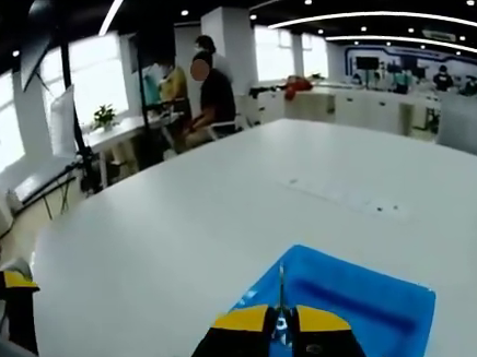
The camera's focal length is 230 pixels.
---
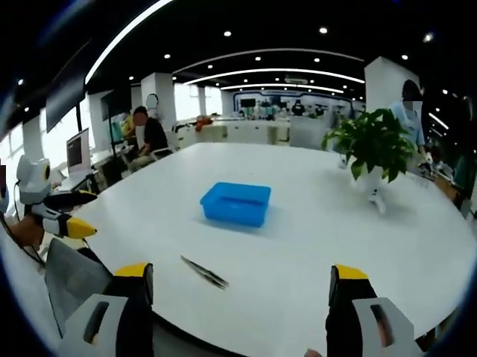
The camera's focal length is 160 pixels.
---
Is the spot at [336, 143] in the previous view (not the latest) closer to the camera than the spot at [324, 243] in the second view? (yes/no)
no
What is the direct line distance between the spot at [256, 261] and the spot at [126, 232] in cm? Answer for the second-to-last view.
~27.5 cm
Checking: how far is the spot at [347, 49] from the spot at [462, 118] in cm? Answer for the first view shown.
~554.1 cm
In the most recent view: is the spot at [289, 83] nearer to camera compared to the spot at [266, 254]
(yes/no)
no
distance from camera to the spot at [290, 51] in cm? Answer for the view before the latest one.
~535.7 cm
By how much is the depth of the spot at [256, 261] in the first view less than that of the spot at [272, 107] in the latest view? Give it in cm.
464.9 cm
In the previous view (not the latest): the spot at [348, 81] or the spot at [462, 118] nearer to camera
the spot at [462, 118]
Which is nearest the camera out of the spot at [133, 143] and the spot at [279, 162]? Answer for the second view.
the spot at [279, 162]
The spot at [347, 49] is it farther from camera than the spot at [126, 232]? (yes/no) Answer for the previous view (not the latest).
yes
